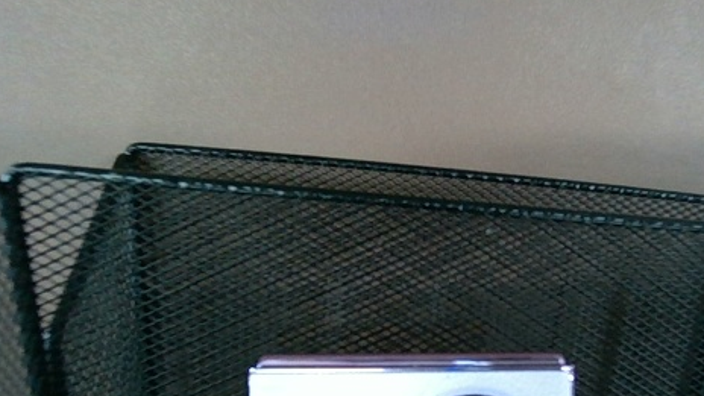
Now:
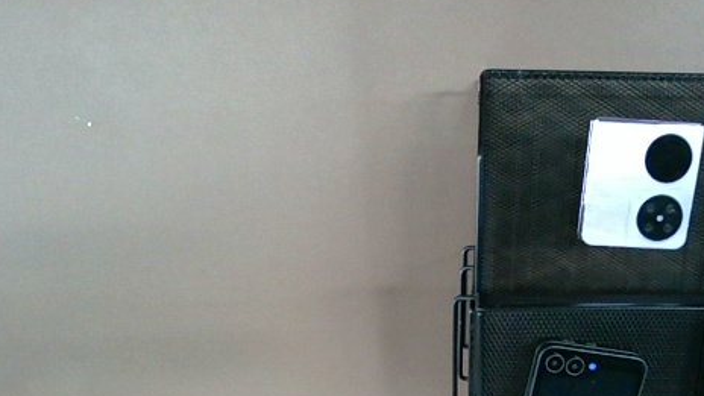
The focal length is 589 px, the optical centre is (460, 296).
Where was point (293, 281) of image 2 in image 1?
out of view
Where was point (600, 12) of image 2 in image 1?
[384, 37]
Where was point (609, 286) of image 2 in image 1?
out of view
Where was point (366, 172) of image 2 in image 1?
out of view
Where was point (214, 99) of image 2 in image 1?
out of view
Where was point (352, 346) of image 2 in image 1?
out of view
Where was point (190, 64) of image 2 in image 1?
out of view
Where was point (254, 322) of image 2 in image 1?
out of view
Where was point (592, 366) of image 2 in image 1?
out of view
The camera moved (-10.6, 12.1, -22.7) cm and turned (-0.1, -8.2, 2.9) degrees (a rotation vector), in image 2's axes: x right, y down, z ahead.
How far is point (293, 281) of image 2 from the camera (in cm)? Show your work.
Same point in image 1: out of view, so can't triangulate
Estimated depth ≈ 49.9 cm
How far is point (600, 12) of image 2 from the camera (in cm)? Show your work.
Same point in image 1: (384, 37)
Lens distortion: small
Without the rotation = (384, 37) rotated by (0.1, 8.2, -2.9) degrees = (456, 40)
Shift in x = 456 − 600 = -144 px
Pixels from centre = 456 − 460 = -4 px
Depth = (focal length × move right − pixels from centre × move ahead) ÷ shift = (589 × (-10.6) − (-4) × (-22.7)) ÷ (-144) = (-6243.4 − 90.8) ÷ (-144) = -6334.2 ÷ (-144) = 44.0 cm
